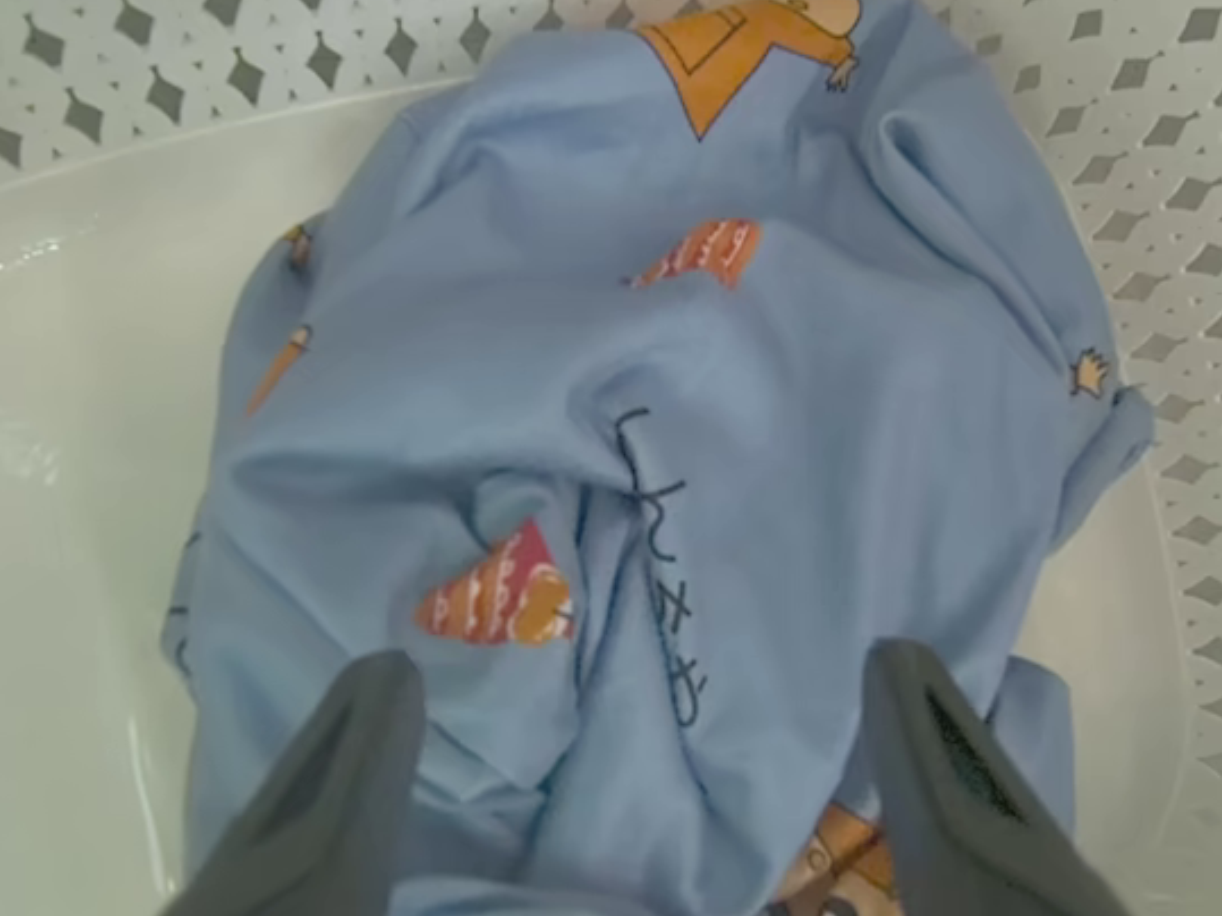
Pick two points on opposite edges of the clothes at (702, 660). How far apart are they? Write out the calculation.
Physical size ~ 12.5 cm
Edges: (184, 554), (1070, 736)
Size in the image = sqrt((1070 - 184)**2 + (736 - 554)**2) = 904 px
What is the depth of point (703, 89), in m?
0.154
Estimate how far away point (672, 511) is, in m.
0.133
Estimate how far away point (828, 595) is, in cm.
14.1
